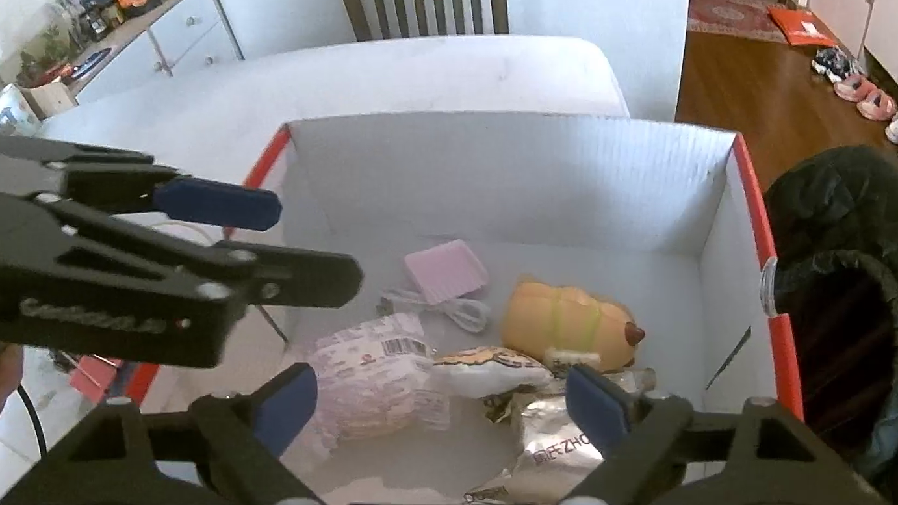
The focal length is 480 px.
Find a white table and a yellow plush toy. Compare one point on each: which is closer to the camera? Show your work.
White table: pixel (388, 73), depth ≈ 52.6 cm
Yellow plush toy: pixel (567, 318), depth ≈ 24.2 cm
Compare the depths: 24.2 < 52.6
Closer: yellow plush toy
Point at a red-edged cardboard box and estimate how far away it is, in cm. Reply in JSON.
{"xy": [518, 177], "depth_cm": 29.1}
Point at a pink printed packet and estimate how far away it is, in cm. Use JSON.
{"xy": [375, 379], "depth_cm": 24.0}
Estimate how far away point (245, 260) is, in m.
0.13
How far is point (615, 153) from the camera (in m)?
0.26
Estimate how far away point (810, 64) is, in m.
1.71
